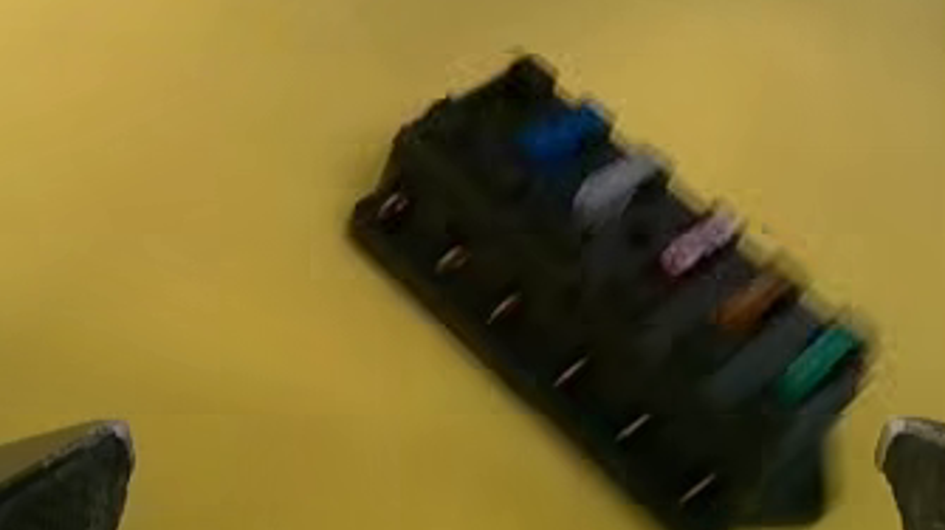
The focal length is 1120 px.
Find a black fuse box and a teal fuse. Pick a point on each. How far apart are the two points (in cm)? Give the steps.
Black fuse box: at (616, 297), depth ≈ 20.1 cm
Teal fuse: at (836, 342), depth ≈ 20.2 cm
Offset across the image ≈ 4.1 cm
Depth offset = 20.2 - 20.1 = 0.1 cm
Total distance = √(offset across the image² + depth offset²) = √(4.1² + 0.1²) = 4.1 cm
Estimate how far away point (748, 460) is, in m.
0.194
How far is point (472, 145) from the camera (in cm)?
21.5
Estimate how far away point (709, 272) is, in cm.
20.8
